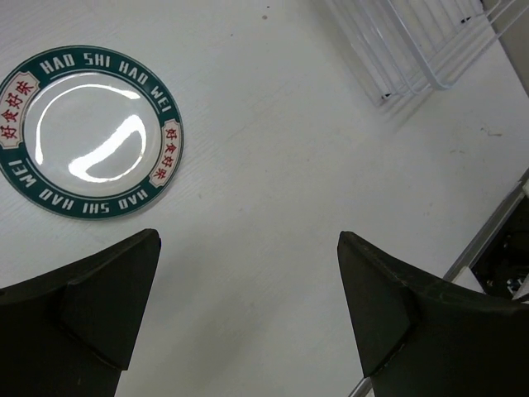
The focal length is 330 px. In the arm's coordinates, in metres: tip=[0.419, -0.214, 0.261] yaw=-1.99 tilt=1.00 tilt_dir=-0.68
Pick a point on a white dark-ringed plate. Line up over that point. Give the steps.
White dark-ringed plate: pixel (92, 134)
Where the gripper would land: (177, 229)
Offset right in the image ≈ -0.092 m
Offset up in the image ≈ 0.103 m
Image right, in the arm's axes = (cos(yaw), sin(yaw)) = (cos(-1.99), sin(-1.99)) = (-0.407, -0.913)
Image up, in the arm's axes = (-sin(yaw), cos(yaw)) = (0.913, -0.407)
Move = offset right * image right + offset up * image up = -0.092 * (-0.407, -0.913) + 0.103 * (0.913, -0.407) = (0.131, 0.042) m
Goal = tip + move = (0.419, -0.214) + (0.131, 0.042) = (0.550, -0.172) m
Length of the move = sqrt(0.131^2 + 0.042^2) = 0.138 m
Already lined up (within 0.02 m)? 0.138 >= 0.02, so no
